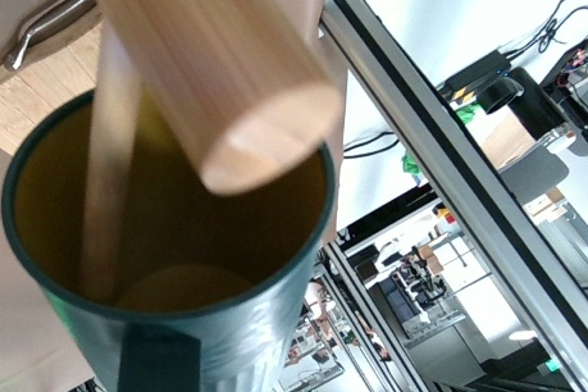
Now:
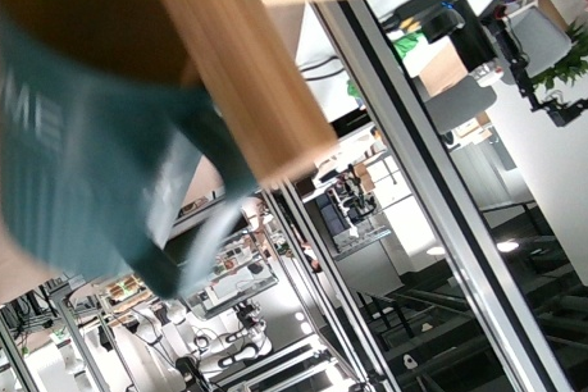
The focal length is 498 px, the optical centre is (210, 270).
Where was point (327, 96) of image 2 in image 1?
[379, 174]
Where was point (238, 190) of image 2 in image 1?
moved
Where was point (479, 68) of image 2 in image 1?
[548, 134]
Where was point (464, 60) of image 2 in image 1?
[529, 129]
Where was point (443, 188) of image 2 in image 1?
[524, 253]
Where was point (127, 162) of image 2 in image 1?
moved
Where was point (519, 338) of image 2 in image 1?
out of view
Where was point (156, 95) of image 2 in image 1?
moved
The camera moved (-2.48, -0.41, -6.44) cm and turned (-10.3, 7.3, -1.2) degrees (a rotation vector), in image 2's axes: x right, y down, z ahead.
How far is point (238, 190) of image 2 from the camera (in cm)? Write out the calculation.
Same point in image 1: it moved, so can't triangulate
Estimated depth ≈ 15.3 cm
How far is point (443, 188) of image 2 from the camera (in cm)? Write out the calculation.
Same point in image 1: (524, 253)
Lens distortion: small
With the camera's turn undone = (524, 253) rotated by (10.3, -7.3, 1.2) degrees = (448, 172)
Shift in y = 172 - 188 = -16 px
Pixels from centre = 172 - 270 = -98 px
Depth = (focal length × move down - pixels from centre × move ahead) / shift = (498 × (-0.41) - (-98) × (-6.44)) / (-16) = (-204.18 - 631.12) / (-16) = -835.3 / (-16) = 52.2 cm
